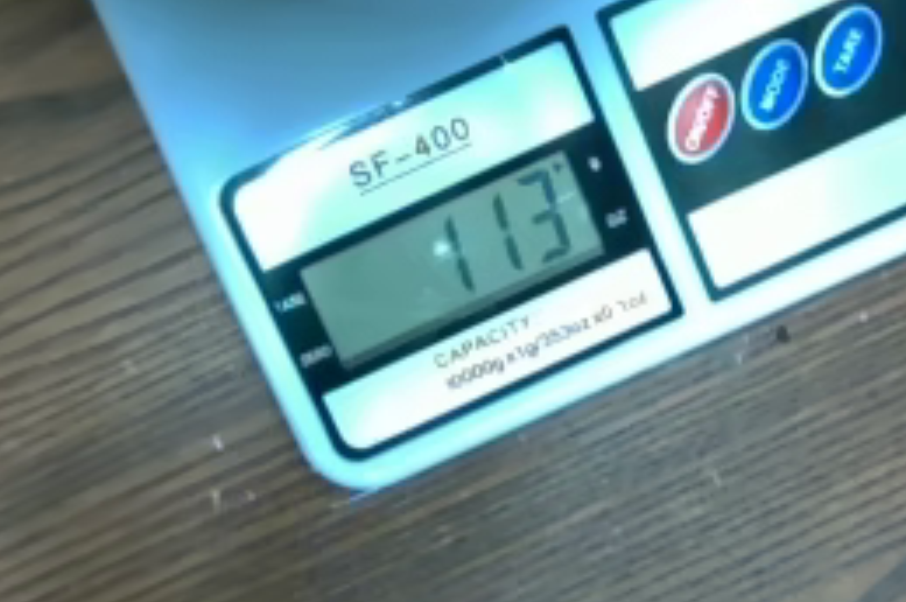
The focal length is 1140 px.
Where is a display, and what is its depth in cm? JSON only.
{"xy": [487, 243], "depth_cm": 20.5}
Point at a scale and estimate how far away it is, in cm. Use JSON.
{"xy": [550, 145], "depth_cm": 20.3}
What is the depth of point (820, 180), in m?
0.206
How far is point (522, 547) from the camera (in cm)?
22.5
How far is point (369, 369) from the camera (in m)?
0.208
